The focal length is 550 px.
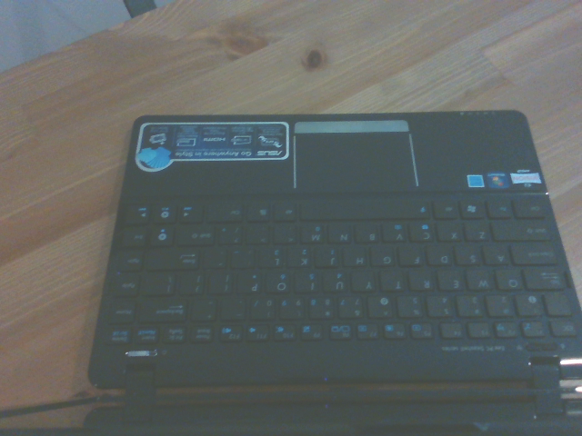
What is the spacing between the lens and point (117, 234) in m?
0.37

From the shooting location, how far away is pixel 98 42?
0.47 metres

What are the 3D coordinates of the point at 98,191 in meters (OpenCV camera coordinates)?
(-0.138, -0.024, 0.404)

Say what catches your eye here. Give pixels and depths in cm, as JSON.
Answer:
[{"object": "touchpad", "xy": [353, 157], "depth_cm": 40.4}]

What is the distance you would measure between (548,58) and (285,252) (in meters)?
0.29

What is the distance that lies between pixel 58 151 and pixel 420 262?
279 mm

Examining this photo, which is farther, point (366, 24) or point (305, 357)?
point (366, 24)

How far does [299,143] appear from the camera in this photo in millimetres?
410

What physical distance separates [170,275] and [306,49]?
0.23 m

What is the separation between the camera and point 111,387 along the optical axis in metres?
0.33

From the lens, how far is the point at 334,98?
1.455 feet

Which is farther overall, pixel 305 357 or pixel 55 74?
pixel 55 74

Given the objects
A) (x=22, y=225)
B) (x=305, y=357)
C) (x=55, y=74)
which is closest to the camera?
(x=305, y=357)

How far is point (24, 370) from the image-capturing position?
0.34m

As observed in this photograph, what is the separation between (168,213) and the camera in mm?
380

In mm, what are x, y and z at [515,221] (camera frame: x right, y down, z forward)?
(155, -2, 379)

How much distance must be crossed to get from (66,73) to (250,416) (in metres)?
0.32

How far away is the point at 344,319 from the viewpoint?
346 mm
